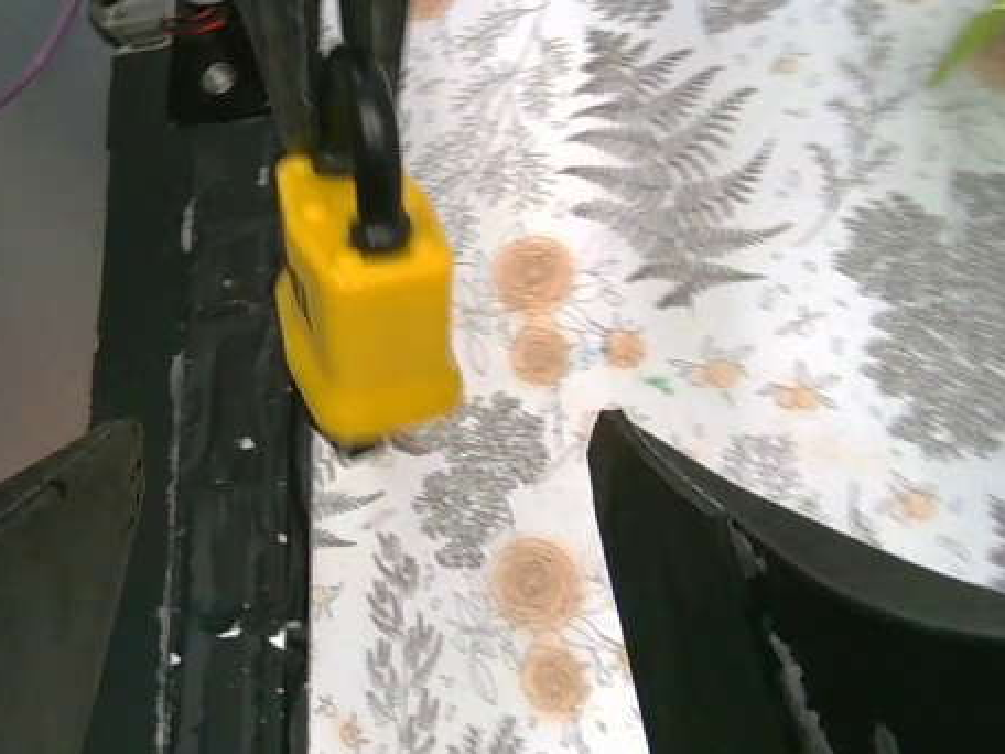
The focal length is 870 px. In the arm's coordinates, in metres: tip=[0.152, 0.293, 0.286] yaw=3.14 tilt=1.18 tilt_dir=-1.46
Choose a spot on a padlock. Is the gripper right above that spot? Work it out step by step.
Padlock: at (366, 278)
Going straight down, the gripper lands at: (374, 442)
Offset right in the picture ≈ 0.005 m
Offset up in the picture ≈ 0.023 m
Picture right, in the arm's axes = (cos(yaw), sin(yaw)) = (cos(3.14), sin(3.14)) = (-1.000, 0.002)
Picture up, in the arm's axes = (-sin(yaw), cos(yaw)) = (-0.002, -1.000)
Move = offset right · picture right + offset up · picture up = 0.005 · (-1.000, 0.002) + 0.023 · (-0.002, -1.000) = (-0.005, -0.023) m
New position = tip + move = (0.152, 0.293) + (-0.005, -0.023) = (0.147, 0.270) m
Distance to move = √((-0.005)² + (-0.023)²) = 0.024 m
Lined up (within 0.02 m)? 0.024 ≥ 0.02, so no
